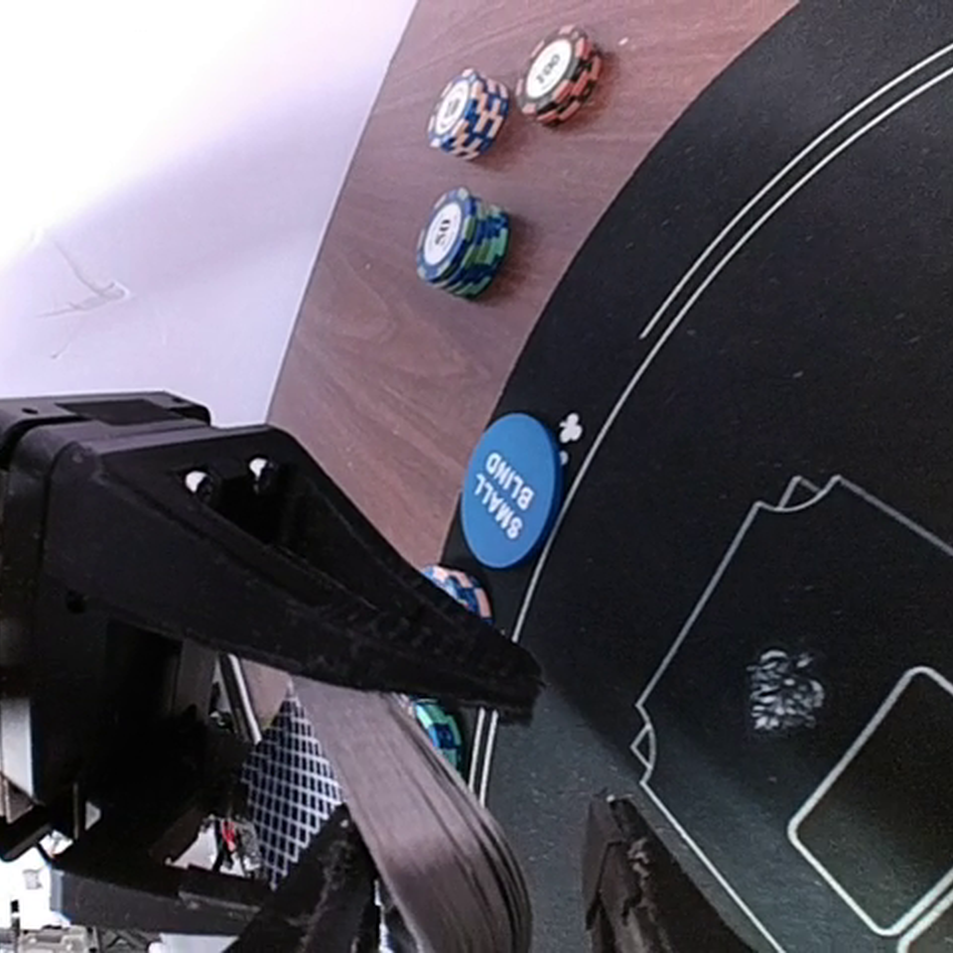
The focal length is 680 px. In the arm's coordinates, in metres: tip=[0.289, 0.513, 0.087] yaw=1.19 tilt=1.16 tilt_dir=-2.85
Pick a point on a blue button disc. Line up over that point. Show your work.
Blue button disc: pixel (511, 495)
Going straight down, the gripper lands at: (740, 785)
Gap right in the image ≈ -0.069 m
Gap up in the image ≈ 0.088 m
Image right, in the arm's axes = (cos(yaw), sin(yaw)) = (cos(1.19), sin(1.19)) = (0.372, 0.928)
Image up, in the arm's axes = (-sin(yaw), cos(yaw)) = (-0.928, 0.372)
Move = gap right × image right + gap up × image up = -0.069 × (0.372, 0.928) + 0.088 × (-0.928, 0.372) = (-0.107, -0.031) m
Goal = tip + move = (0.289, 0.513) + (-0.107, -0.031) = (0.182, 0.482) m
Distance to move = √((-0.107)² + (-0.031)²) = 0.111 m
Lined up before the move (within 0.02 m)? 0.111 ≥ 0.02, so no
